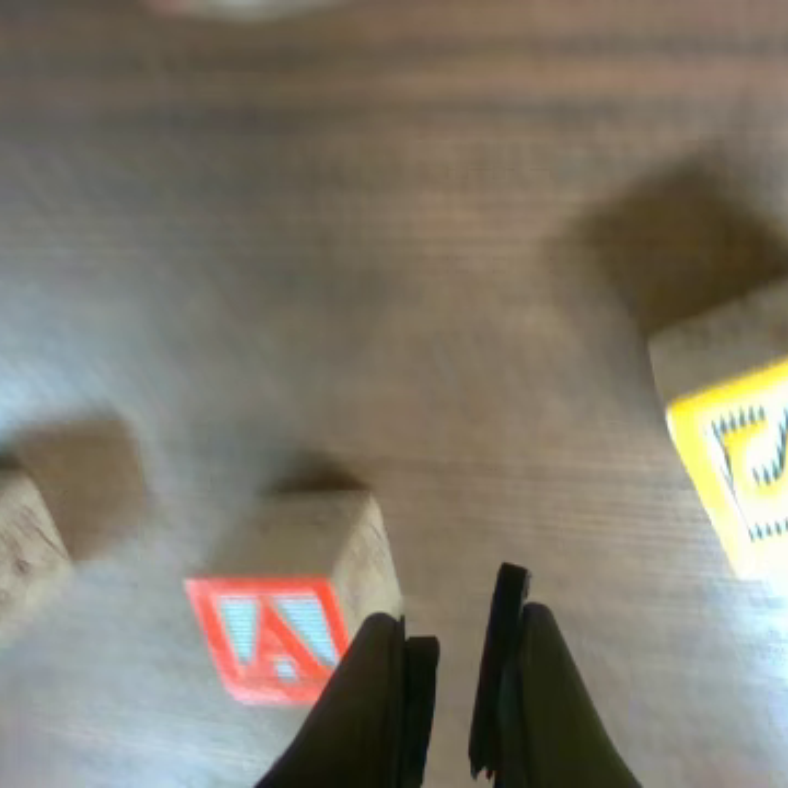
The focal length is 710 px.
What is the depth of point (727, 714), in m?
0.16
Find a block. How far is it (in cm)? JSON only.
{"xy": [298, 578], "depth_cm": 13.0}
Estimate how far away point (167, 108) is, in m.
0.13
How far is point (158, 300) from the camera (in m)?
0.15
